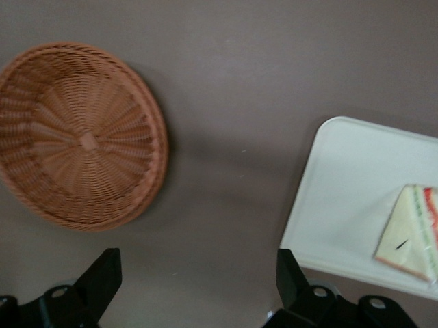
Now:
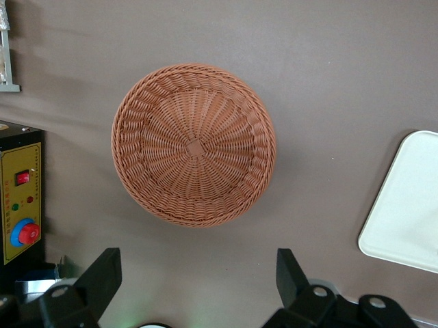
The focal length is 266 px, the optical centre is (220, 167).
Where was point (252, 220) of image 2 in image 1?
[162, 223]
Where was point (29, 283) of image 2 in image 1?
out of view
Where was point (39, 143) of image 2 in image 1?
out of view
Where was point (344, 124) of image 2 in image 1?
[252, 110]
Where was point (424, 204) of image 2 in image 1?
[351, 202]
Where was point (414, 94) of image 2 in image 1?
[326, 75]
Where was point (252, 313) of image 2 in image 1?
out of view
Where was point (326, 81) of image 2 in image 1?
[227, 62]
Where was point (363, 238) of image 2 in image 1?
[287, 243]
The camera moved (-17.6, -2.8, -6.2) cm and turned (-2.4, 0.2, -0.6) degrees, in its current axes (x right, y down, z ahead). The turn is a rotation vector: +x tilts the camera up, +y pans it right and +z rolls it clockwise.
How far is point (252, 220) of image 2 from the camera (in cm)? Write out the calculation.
Same point in image 1: (162, 223)
Lens distortion: small
Corrected for the turn = (162, 223) rotated by (2.4, -0.2, 0.6) degrees = (161, 211)
Shift in x = 161 − 252 = -91 px
Pixels from centre = 161 − 220 = -59 px
Depth = (focal length × move right − pixels from centre × move ahead) ÷ shift = (266 × (-17.6) − (-59) × (-6.2)) ÷ (-91) = (-4681.6 − 365.8) ÷ (-91) = -5047.4 ÷ (-91) = 55.5 cm
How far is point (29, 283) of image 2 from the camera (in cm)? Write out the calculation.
Same point in image 1: out of view, so can't triangulate
Depth ≈ 56.8 cm
